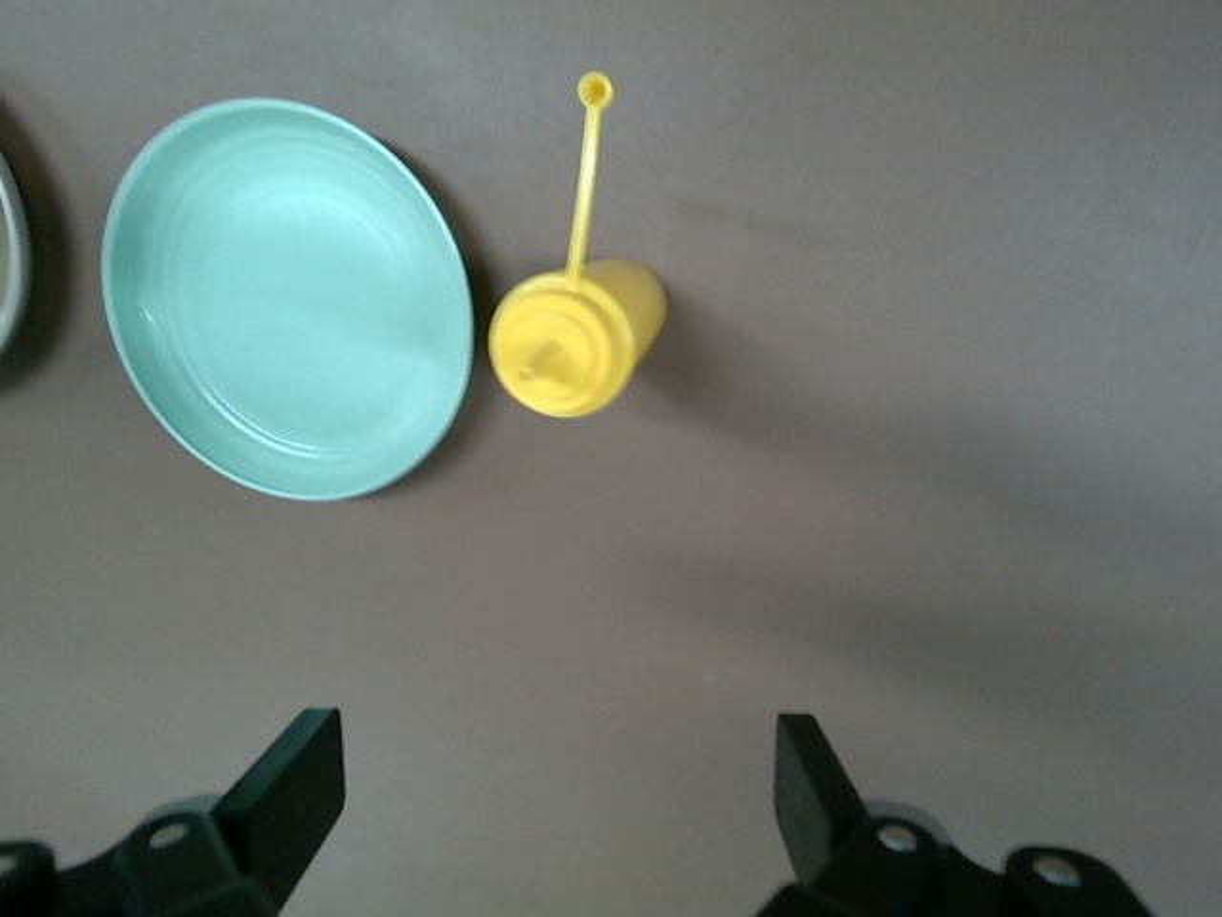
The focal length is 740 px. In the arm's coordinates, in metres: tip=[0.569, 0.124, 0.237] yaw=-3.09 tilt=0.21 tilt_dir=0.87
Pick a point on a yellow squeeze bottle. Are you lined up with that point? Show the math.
Yellow squeeze bottle: at (569, 335)
Spot straight below the gripper: (654, 456)
Error right in the image ≈ -0.013 m
Error up in the image ≈ 0.079 m
Image right, in the arm's axes = (cos(yaw), sin(yaw)) = (cos(-3.09), sin(-3.09)) = (-0.999, -0.052)
Image up, in the arm's axes = (-sin(yaw), cos(yaw)) = (0.052, -0.999)
Move = error right · image right + error up · image up = -0.013 · (-0.999, -0.052) + 0.079 · (0.052, -0.999) = (0.017, -0.078) m
New position = tip + move = (0.569, 0.124) + (0.017, -0.078) = (0.586, 0.046) m
Distance to move = √(0.017² + (-0.078)²) = 0.080 m
Lined up (within 0.02 m)? 0.080 ≥ 0.02, so no
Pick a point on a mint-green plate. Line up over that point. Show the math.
Mint-green plate: at (287, 291)
Spot straight below the gripper: (654, 456)
Error right in the image ≈ -0.194 m
Error up in the image ≈ 0.088 m
Image right, in the arm's axes = (cos(yaw), sin(yaw)) = (cos(-3.09), sin(-3.09)) = (-0.999, -0.052)
Image up, in the arm's axes = (-sin(yaw), cos(yaw)) = (0.052, -0.999)
Move = error right · image right + error up · image up = -0.194 · (-0.999, -0.052) + 0.088 · (0.052, -0.999) = (0.198, -0.078) m
New position = tip + move = (0.569, 0.124) + (0.198, -0.078) = (0.767, 0.046) m
Distance to move = √(0.198² + (-0.078)²) = 0.213 m
Already lined up (within 0.02 m)? 0.213 ≥ 0.02, so no
